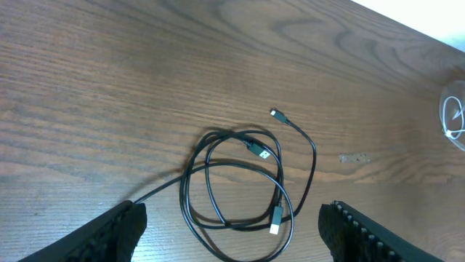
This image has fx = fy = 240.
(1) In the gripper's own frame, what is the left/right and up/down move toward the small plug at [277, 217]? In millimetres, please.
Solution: It's 64 mm right and 198 mm down in the gripper's frame.
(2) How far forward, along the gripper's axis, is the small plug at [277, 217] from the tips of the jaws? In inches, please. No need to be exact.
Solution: Looks like 7 in.
